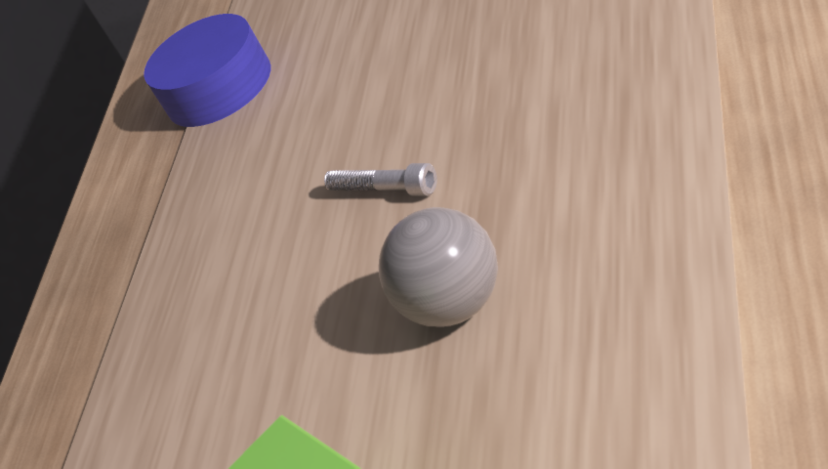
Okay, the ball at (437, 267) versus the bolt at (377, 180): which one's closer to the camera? Comparing the ball at (437, 267) and the bolt at (377, 180), the smaller distance from the camera belongs to the ball.
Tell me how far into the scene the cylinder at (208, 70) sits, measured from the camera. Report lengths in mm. In this image, the depth of the cylinder at (208, 70) is roughly 596 mm.
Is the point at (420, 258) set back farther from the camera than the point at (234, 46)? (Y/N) N
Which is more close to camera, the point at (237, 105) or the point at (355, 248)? Looking at the point at (237, 105) and the point at (355, 248), what sits nearer the lens is the point at (355, 248).
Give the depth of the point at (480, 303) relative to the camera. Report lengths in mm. From the viewpoint of this photo, the point at (480, 303) is 439 mm away.
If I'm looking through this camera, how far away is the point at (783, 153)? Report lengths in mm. The camera depth at the point at (783, 153) is 454 mm.
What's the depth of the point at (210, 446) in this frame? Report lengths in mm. The camera is separated from the point at (210, 446) by 457 mm.
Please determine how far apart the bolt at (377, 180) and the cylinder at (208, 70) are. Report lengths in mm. The segment joining the bolt at (377, 180) and the cylinder at (208, 70) has a length of 125 mm.
